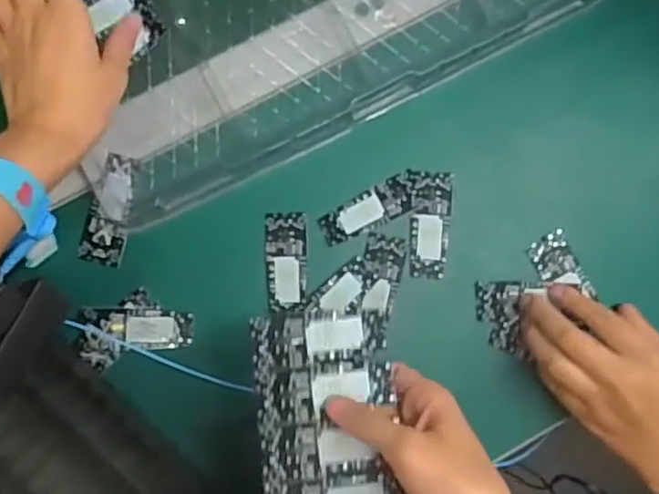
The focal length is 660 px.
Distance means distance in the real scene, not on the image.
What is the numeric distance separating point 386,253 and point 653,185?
211 millimetres

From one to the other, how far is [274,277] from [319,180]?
0.076 m

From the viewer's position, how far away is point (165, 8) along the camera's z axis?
1.469ft

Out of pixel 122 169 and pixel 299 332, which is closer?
pixel 299 332

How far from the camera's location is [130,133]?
0.454m

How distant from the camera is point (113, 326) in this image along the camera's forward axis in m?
0.448

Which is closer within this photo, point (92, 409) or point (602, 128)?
point (92, 409)

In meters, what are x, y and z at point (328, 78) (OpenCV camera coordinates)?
(-0.001, -0.118, 0.463)

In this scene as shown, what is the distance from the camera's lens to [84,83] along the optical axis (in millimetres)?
375

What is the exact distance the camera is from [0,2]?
37.7cm

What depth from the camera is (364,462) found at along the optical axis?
0.350 metres

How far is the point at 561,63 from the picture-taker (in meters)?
0.478

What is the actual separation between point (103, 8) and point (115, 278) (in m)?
0.183

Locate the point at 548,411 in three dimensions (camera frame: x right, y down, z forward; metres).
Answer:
(0.156, 0.117, 0.469)

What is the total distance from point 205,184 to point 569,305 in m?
0.262

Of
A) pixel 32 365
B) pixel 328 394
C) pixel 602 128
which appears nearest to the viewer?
pixel 328 394

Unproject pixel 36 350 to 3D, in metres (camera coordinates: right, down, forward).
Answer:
(-0.194, 0.069, 0.441)

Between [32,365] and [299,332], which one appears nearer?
[299,332]

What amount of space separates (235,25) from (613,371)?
340 mm

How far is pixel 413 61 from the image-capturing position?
464mm

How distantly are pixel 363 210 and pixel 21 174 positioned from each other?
0.219 m

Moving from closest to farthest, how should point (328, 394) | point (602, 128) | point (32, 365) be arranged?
point (328, 394) < point (32, 365) < point (602, 128)

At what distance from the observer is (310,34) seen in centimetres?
46.4
